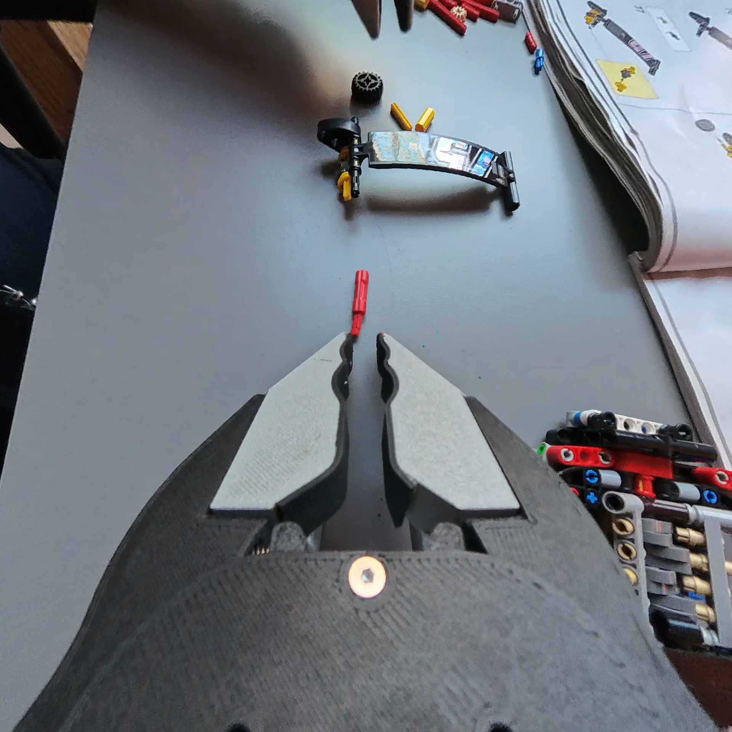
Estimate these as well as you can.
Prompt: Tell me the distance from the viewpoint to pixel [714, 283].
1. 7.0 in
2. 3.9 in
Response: 1

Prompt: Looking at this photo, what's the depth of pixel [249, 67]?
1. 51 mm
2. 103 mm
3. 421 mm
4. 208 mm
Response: 4

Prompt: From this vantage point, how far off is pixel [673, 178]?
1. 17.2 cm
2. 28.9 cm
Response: 1

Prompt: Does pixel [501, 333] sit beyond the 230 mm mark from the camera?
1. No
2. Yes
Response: 1

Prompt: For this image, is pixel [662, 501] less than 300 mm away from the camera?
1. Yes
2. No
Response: 1

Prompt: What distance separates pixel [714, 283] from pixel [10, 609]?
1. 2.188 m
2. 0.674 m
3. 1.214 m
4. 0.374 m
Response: 4

